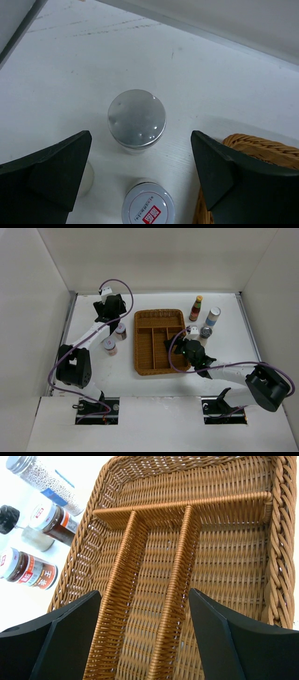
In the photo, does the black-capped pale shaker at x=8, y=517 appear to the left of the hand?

Yes

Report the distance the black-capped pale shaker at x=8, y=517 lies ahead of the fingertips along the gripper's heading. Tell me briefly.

Still 23.6 cm.

